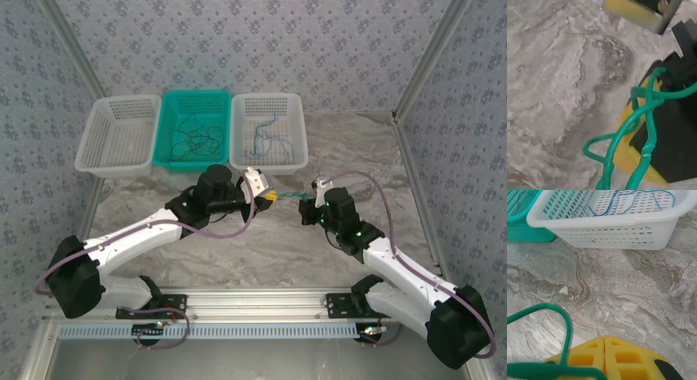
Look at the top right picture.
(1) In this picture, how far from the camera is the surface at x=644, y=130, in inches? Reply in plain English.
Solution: Measured from the camera, the surface at x=644, y=130 is 7.3 inches away.
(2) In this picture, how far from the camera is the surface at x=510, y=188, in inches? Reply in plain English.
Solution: Measured from the camera, the surface at x=510, y=188 is 14.6 inches away.
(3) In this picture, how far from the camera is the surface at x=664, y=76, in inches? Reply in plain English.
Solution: Measured from the camera, the surface at x=664, y=76 is 7.5 inches away.
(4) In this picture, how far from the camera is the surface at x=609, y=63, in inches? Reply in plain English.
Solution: Measured from the camera, the surface at x=609, y=63 is 19.5 inches away.
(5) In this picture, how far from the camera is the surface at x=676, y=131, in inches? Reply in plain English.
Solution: Measured from the camera, the surface at x=676, y=131 is 7.1 inches away.
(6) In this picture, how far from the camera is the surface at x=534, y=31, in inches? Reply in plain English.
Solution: Measured from the camera, the surface at x=534, y=31 is 22.2 inches away.
